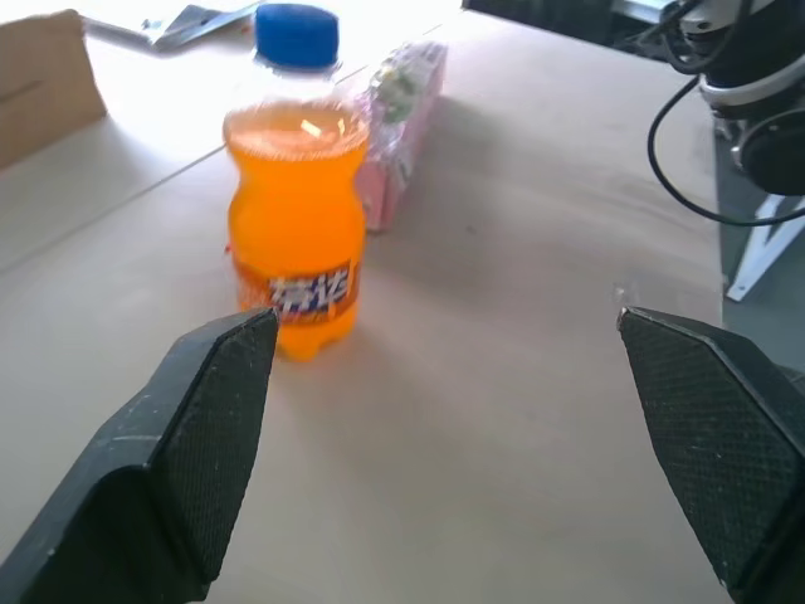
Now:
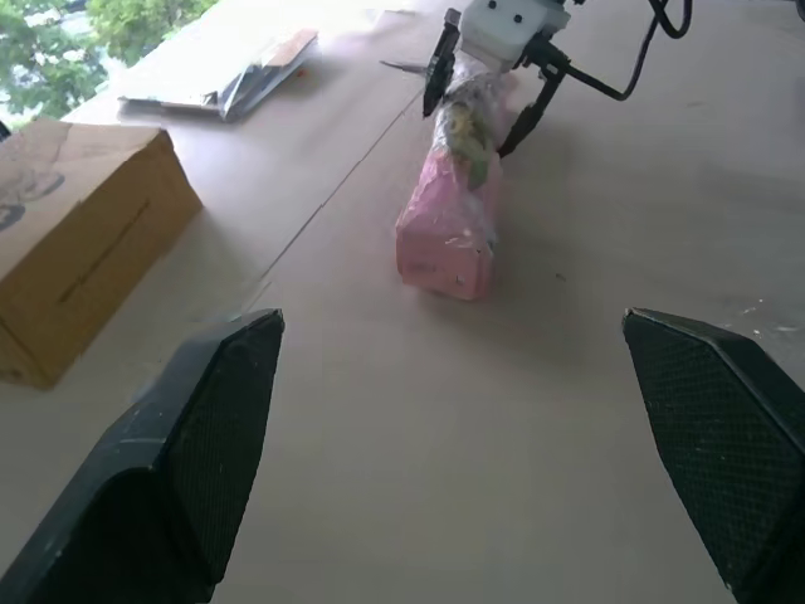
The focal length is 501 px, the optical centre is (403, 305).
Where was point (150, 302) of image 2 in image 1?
[18, 184]
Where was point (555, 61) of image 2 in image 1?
moved
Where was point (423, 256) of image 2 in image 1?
hidden
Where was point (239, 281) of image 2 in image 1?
[132, 182]
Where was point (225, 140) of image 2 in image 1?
[149, 63]
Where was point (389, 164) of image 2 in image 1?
hidden
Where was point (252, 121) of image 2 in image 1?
[183, 56]
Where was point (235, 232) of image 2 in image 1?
[139, 141]
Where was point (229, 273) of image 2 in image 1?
[122, 174]
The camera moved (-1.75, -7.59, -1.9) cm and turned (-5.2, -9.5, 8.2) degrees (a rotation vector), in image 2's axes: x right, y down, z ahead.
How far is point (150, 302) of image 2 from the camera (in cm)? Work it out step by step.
In image 1: (18, 184)
Lens distortion: small
Without the rotation = (18, 184) rotated by (5.2, 9.5, -8.2) degrees = (115, 197)
Parallax in y = 197 - 302 = -105 px
Pixels from centre = 197 - 305 = -108 px
Depth = (focal length * move down - pixels from centre * move ahead) / parallax = (501 * (-7.59) - (-108) * (-1.9)) / (-105) = (-3802.59 - 205.2) / (-105) = -4007.79 / (-105) = 38.2 cm
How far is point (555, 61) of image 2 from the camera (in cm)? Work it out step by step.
In image 1: it moved, so can't triangulate
Depth ~ 34.7 cm
